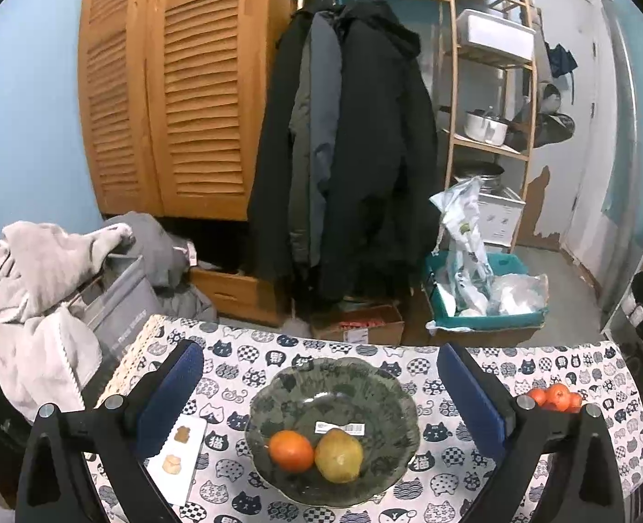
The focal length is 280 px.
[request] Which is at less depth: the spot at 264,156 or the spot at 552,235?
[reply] spot at 264,156
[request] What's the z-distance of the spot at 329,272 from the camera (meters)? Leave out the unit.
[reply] 0.676
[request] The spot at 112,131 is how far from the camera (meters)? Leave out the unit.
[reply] 0.685
